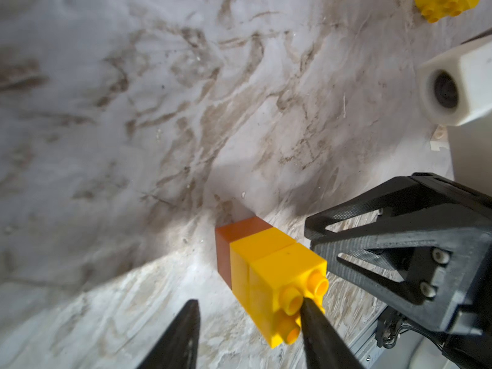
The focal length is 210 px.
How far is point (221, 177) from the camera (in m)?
0.123
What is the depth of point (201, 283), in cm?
13.4
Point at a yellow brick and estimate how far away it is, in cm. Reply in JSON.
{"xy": [288, 274], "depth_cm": 9.1}
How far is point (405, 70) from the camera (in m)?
0.208
